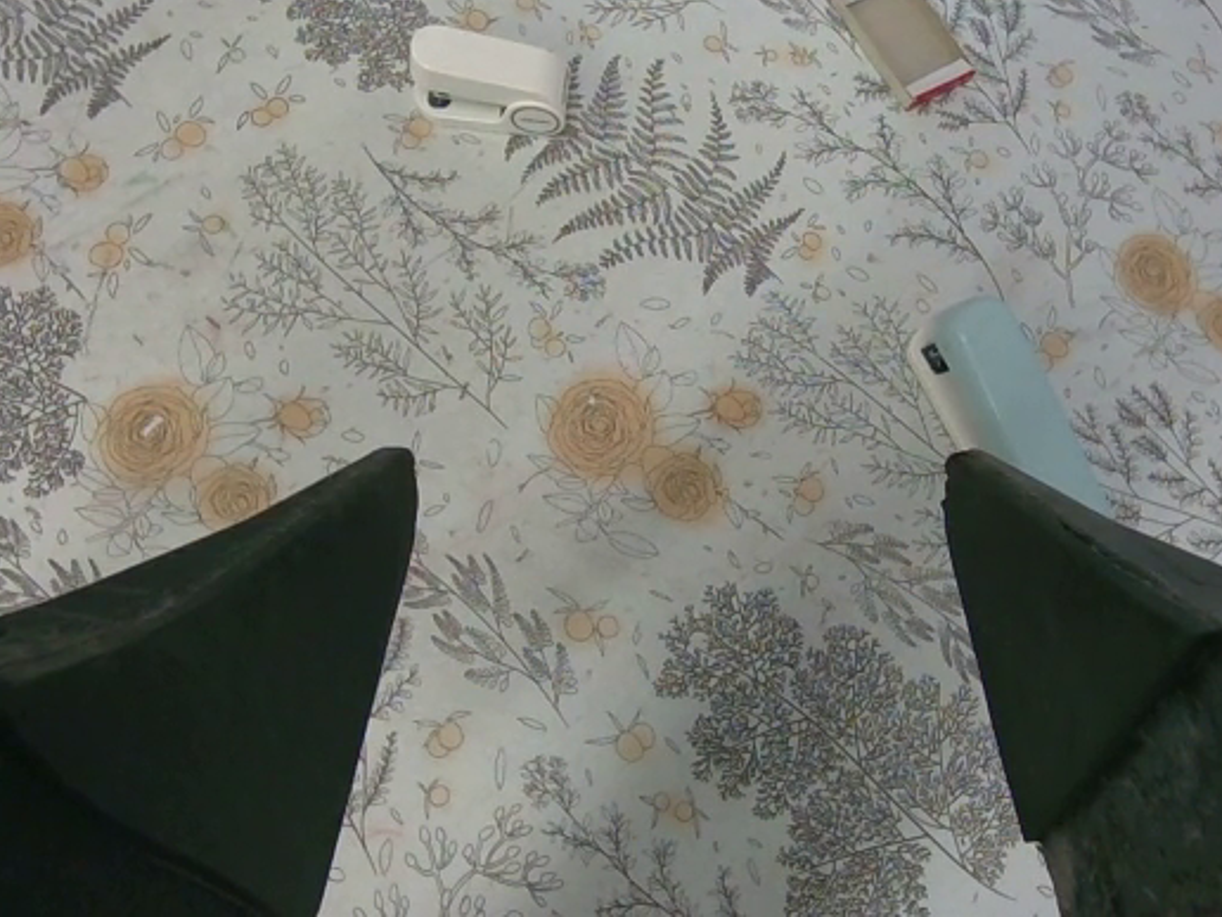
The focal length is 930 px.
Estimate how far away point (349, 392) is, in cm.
36.6
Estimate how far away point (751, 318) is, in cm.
39.6
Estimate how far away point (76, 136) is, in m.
0.382
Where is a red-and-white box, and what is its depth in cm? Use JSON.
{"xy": [903, 39], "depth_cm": 44.2}
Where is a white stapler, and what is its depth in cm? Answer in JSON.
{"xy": [477, 81], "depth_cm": 37.3}
